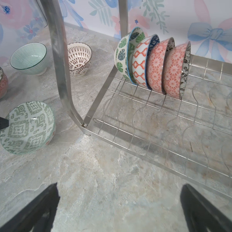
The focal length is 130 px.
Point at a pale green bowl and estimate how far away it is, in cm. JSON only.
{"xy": [28, 58], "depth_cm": 44.5}
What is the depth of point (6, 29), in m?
0.515
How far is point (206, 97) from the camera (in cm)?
36.1
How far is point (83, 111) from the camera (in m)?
0.371
